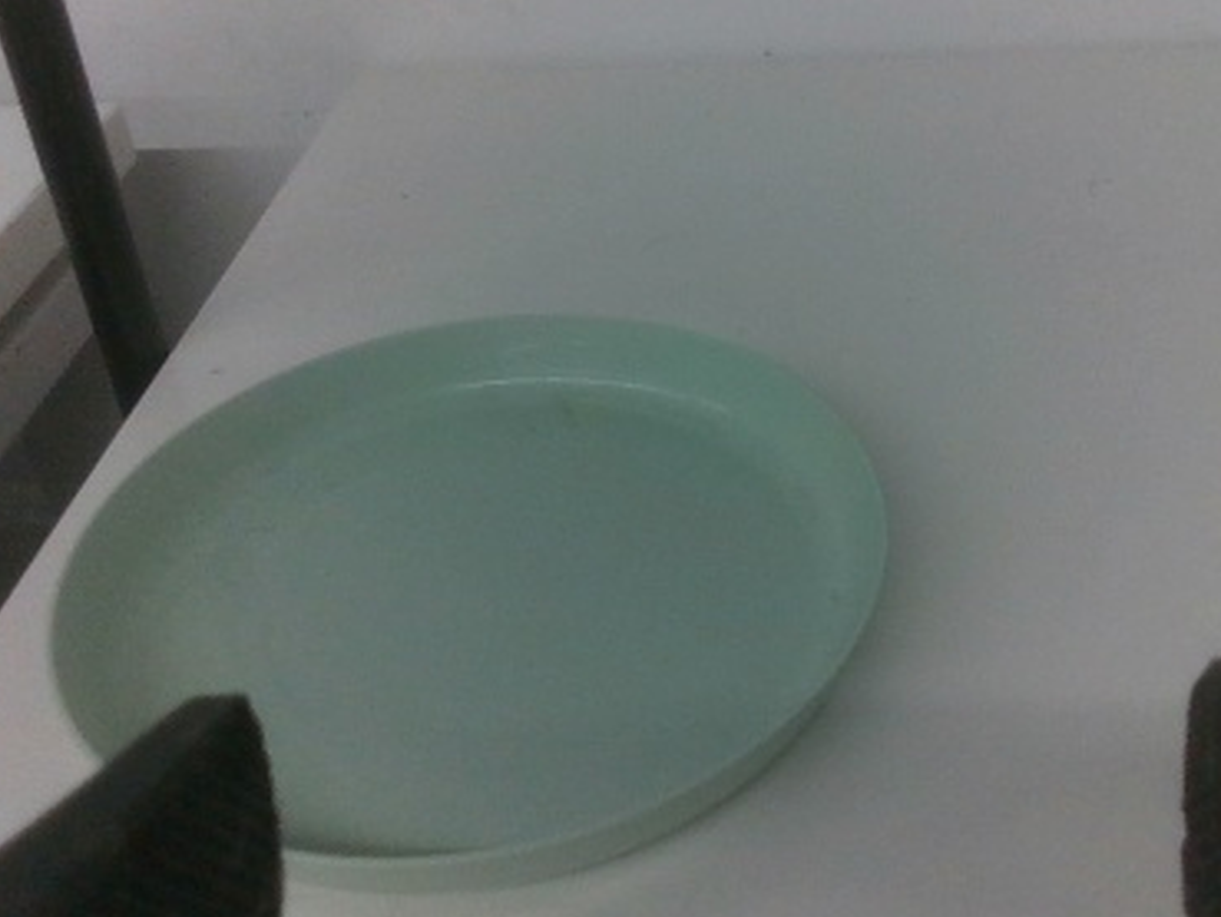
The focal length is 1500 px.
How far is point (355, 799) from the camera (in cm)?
29.9
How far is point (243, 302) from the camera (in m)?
0.488
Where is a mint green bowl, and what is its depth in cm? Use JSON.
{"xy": [507, 544], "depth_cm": 36.7}
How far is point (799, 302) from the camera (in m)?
0.464
